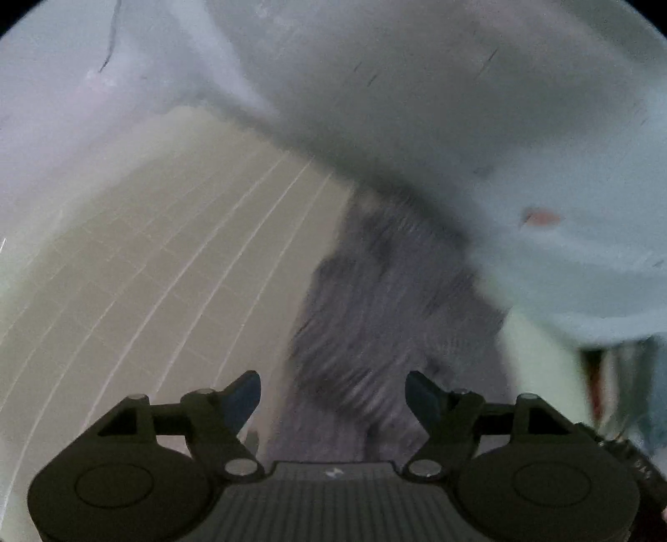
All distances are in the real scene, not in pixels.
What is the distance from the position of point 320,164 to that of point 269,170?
8.0 cm

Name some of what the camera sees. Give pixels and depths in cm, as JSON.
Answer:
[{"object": "pale blue garment", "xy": [480, 104], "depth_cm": 27.0}]

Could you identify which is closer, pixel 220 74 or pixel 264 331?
pixel 264 331

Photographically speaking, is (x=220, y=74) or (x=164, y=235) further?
(x=220, y=74)

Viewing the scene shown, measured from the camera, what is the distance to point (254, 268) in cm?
29.0

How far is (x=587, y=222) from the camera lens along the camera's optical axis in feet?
1.052

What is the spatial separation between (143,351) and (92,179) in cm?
20.7

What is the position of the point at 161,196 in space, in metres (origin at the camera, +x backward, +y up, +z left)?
(-0.276, 0.107, 0.185)

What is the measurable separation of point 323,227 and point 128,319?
0.246 meters

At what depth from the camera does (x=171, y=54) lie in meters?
0.324

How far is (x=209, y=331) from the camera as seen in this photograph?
0.772 feet

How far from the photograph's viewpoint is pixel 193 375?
0.210 metres

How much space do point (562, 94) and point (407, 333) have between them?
32.4 cm

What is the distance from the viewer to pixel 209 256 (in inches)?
10.68

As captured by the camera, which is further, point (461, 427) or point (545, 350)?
point (545, 350)

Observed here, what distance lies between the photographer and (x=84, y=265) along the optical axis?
0.650 feet

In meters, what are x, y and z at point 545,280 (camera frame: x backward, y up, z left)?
(-0.441, 0.030, -0.345)

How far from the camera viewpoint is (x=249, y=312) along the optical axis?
10.37 inches
